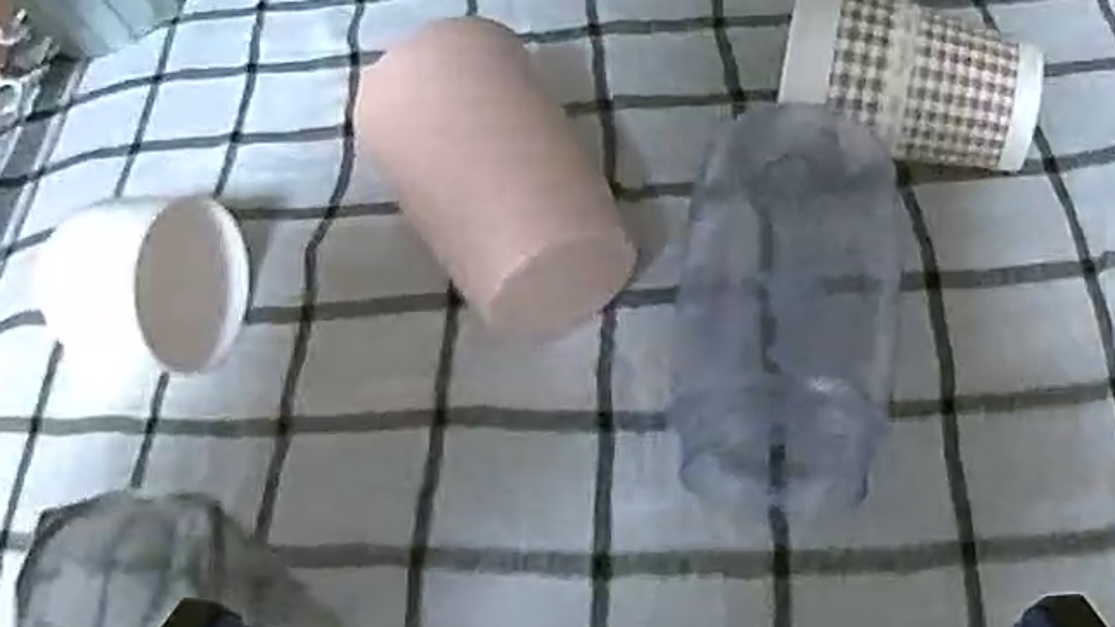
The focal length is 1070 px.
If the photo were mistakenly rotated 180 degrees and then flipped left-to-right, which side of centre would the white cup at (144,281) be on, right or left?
left

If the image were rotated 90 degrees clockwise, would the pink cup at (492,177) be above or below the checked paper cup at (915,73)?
above

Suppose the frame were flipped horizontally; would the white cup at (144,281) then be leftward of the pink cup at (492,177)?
no

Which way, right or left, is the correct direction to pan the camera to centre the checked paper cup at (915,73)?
right

